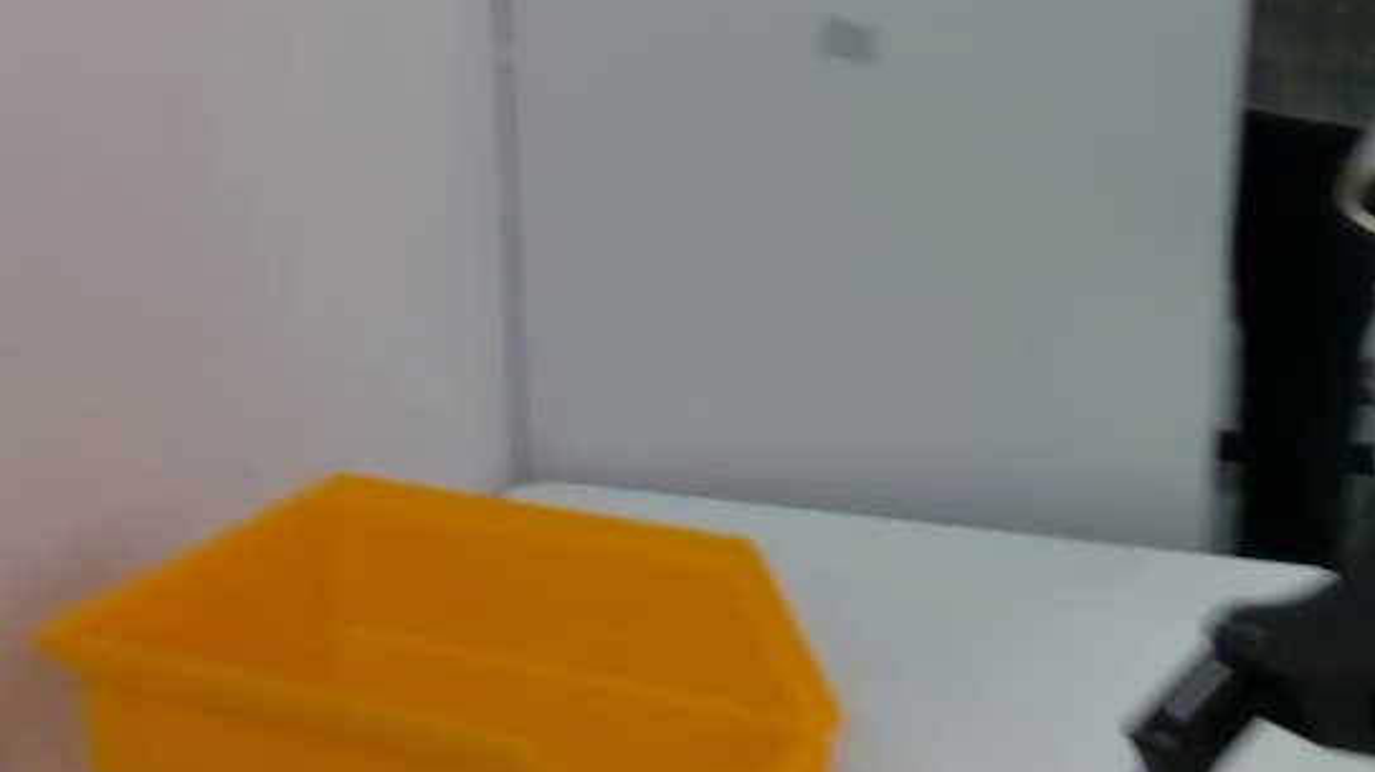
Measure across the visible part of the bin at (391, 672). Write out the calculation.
Real size ≈ 23.1 cm
Edge pixels: (74, 670), (816, 670)
Apparent size = 816 − 74 = 742 px
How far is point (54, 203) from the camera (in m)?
0.575
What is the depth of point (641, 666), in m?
0.540
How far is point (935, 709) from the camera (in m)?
0.634
